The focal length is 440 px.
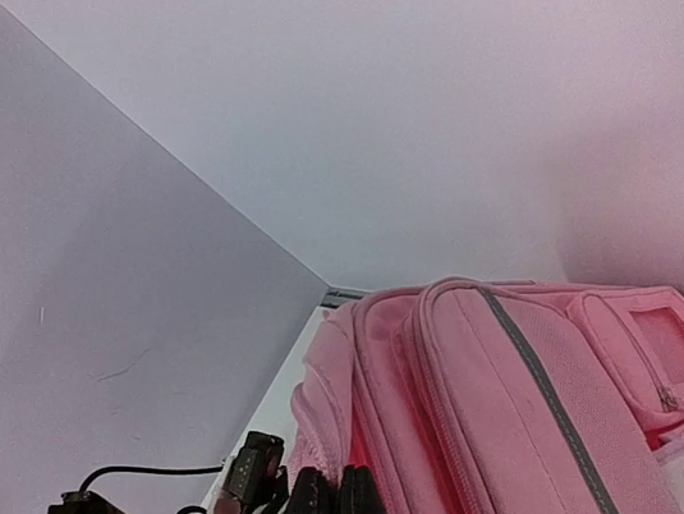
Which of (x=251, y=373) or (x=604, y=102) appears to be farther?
(x=251, y=373)

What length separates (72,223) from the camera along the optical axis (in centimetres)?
66.5

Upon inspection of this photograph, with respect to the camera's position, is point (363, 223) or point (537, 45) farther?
point (363, 223)

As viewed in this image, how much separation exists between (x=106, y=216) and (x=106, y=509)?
58.8 cm

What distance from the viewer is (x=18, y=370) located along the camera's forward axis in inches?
23.73

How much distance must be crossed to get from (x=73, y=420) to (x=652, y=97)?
901mm

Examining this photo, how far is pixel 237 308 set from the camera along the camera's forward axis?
85.1 cm

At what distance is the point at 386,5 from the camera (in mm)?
279

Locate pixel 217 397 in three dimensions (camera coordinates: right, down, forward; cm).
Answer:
(-24.7, 27.8, 82.3)

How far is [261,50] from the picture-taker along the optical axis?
0.391 m

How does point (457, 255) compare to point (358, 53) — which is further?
point (457, 255)

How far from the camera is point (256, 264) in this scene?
0.875 metres

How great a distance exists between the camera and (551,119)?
29.1 centimetres

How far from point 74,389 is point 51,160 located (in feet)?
1.328

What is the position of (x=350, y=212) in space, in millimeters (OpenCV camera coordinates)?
(12, -61, 608)

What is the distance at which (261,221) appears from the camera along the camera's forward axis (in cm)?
84.2

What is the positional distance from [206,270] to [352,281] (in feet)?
0.936

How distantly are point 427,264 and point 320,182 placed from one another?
0.624ft

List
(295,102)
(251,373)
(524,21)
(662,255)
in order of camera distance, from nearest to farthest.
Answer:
1. (524,21)
2. (662,255)
3. (295,102)
4. (251,373)

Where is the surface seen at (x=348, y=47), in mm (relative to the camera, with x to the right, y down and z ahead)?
(5, -173, 337)

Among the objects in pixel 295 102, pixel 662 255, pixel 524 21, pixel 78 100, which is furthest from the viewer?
pixel 78 100

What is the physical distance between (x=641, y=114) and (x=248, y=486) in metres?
0.365

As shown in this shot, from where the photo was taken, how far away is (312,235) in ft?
2.489
